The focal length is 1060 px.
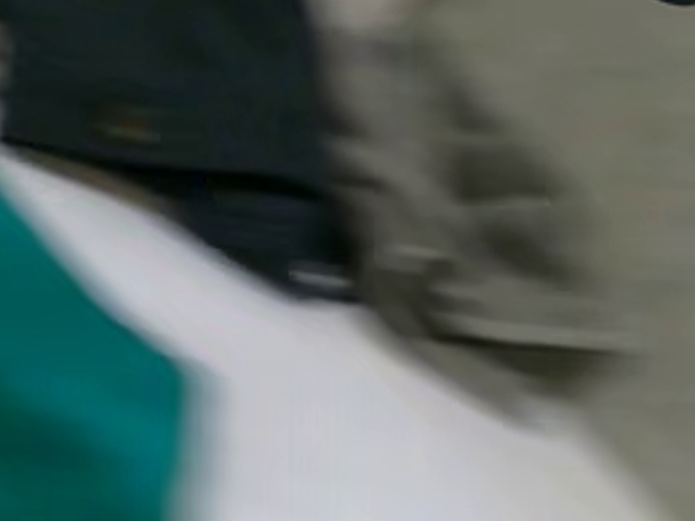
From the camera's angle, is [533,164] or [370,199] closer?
[370,199]

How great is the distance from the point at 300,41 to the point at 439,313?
6.55 inches

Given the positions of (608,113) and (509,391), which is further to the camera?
(608,113)

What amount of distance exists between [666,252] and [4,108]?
0.41m

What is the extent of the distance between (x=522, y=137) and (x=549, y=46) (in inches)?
3.08

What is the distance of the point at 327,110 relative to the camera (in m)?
0.54

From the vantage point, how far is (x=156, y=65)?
1.682ft

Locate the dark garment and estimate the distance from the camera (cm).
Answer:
[124, 14], 51.4 cm

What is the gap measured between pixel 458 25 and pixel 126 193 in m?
0.46

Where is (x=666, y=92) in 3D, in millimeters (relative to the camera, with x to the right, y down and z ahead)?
(202, -107, 721)

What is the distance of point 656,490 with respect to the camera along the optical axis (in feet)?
2.08

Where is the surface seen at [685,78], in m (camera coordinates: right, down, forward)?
(0.212, -0.114, 0.713)

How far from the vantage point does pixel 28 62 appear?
0.49m

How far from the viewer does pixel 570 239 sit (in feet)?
2.35

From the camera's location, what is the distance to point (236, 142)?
51.5 cm

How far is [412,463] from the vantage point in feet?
1.48

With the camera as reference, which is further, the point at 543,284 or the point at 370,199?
the point at 543,284

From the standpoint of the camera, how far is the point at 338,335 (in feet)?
1.73
